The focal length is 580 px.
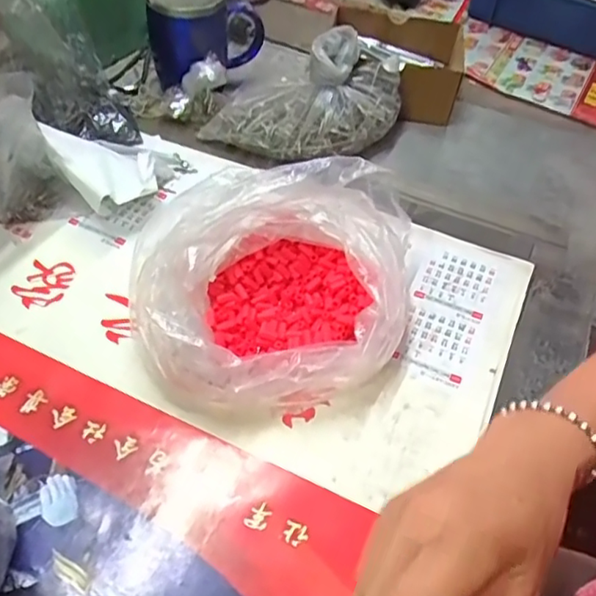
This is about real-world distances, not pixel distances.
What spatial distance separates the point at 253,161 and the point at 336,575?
41.4 cm

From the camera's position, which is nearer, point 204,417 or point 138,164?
point 204,417

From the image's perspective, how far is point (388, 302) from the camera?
1.489 ft

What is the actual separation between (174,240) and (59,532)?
22.2 centimetres

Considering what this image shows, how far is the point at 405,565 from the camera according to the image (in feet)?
0.771

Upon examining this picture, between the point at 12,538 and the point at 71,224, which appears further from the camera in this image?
the point at 71,224

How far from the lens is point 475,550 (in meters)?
0.221

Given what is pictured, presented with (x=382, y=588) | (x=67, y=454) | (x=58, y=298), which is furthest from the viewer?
(x=58, y=298)

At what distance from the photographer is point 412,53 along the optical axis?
72.5cm

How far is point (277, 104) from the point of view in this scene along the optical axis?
2.043 ft

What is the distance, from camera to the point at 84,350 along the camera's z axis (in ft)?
1.534

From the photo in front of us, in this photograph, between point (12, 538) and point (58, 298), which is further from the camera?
point (58, 298)

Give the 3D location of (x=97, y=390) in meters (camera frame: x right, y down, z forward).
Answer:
(-0.155, 0.072, 0.447)

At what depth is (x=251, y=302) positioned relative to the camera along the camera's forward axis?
0.490m

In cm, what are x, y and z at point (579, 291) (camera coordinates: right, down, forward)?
(26.2, -0.6, 53.7)

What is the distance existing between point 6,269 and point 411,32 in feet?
1.731

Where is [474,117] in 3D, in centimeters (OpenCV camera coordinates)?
(21.0, -21.5, 68.7)

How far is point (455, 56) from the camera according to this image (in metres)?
0.719

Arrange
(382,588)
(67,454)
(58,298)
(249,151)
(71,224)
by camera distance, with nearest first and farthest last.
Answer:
(382,588), (67,454), (58,298), (71,224), (249,151)

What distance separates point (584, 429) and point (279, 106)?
457mm

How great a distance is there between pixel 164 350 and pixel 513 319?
300mm

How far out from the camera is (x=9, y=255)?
519mm
